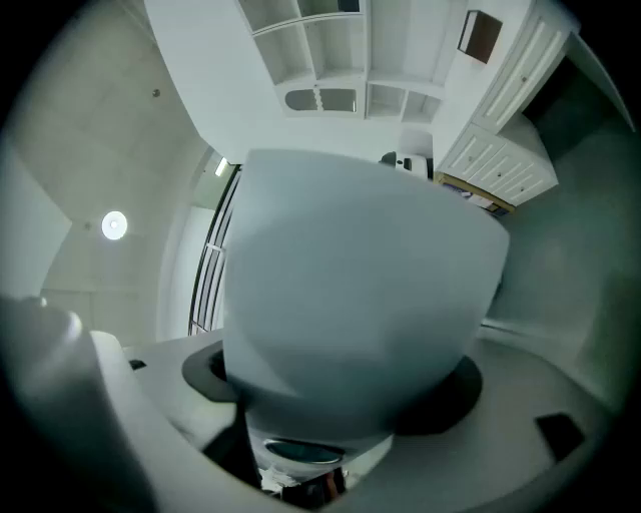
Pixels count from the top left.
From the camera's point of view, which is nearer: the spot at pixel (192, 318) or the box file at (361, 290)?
box file at (361, 290)
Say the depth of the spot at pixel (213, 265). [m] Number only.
2.21
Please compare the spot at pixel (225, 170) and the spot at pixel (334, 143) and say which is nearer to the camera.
spot at pixel (334, 143)
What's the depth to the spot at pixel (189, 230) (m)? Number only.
2.33
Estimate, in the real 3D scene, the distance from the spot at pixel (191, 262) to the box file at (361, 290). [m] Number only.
3.19
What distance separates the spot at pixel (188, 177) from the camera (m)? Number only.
1.98
